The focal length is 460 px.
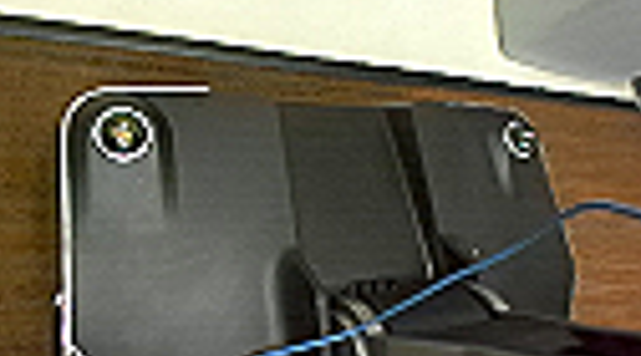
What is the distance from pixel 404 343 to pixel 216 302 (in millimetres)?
182

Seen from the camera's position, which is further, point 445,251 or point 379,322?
point 445,251

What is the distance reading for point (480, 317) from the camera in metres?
0.443

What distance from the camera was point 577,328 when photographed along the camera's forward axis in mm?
349

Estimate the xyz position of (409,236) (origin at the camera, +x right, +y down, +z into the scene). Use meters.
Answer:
(0.113, 0.075, 0.598)

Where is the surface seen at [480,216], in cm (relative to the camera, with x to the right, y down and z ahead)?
(21.0, 5.1, 61.9)

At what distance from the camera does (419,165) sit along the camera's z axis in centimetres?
60.6

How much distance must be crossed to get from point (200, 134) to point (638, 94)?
3.797ft

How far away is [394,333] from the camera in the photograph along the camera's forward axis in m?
0.401

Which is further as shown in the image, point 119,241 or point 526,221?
point 526,221

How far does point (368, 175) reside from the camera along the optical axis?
60.6 cm

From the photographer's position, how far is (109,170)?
17.25 inches

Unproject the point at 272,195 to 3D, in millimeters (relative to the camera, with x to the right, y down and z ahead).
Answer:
(-53, 20, 500)

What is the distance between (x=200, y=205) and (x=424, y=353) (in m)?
0.253

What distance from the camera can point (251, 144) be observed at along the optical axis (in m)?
0.509

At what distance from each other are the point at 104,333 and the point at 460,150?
1.586 ft

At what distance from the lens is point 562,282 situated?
658mm

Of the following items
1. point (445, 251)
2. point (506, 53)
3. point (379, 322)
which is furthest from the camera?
point (506, 53)

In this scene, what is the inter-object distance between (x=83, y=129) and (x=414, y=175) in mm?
396

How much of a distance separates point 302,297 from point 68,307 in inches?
8.43

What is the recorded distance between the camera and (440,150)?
0.622 metres

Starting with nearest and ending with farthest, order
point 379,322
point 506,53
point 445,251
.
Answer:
point 379,322 → point 445,251 → point 506,53

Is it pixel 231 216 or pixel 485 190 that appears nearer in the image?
pixel 231 216
